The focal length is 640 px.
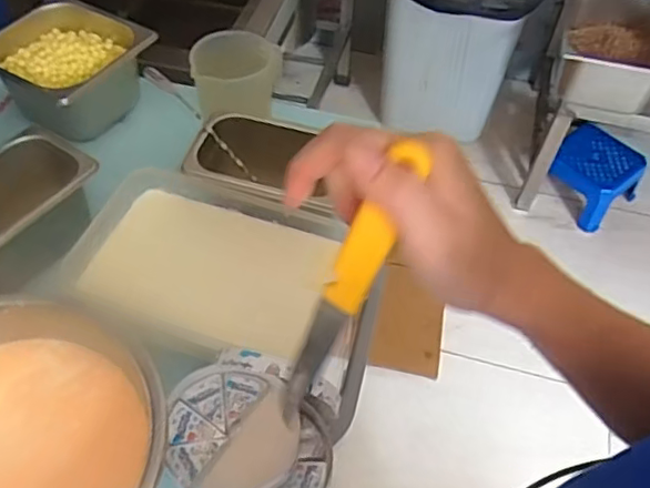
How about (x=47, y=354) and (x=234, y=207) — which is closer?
(x=47, y=354)

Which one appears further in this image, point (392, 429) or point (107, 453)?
point (392, 429)

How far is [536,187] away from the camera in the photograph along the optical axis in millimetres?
1763

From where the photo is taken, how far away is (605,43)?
1.577 m

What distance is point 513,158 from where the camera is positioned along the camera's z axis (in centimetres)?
189.3

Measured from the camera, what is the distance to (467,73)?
1.751 meters

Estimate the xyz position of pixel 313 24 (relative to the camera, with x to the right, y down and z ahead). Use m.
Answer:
(-0.037, -0.693, 1.989)

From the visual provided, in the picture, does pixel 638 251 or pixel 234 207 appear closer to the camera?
pixel 234 207

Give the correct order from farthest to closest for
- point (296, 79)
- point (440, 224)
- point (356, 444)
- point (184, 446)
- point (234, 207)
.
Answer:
point (296, 79)
point (356, 444)
point (234, 207)
point (184, 446)
point (440, 224)

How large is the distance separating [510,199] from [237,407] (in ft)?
4.661

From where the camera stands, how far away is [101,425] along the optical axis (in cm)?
52.6

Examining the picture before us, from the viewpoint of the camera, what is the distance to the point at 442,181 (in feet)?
0.892

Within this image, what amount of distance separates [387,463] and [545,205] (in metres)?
0.858

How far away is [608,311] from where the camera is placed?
0.363 metres

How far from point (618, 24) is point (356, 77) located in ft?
2.967

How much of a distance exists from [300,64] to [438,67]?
0.493 meters

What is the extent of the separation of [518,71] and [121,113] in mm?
1606

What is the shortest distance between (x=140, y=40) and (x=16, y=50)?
16.2cm

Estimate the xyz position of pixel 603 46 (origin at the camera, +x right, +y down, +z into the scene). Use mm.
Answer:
(684, -487, 1580)

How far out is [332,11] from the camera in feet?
6.606

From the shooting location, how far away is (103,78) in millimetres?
730

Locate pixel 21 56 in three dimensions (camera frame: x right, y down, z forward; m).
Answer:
(-0.376, -0.233, 0.764)

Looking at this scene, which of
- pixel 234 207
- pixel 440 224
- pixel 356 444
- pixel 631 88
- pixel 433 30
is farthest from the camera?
pixel 433 30
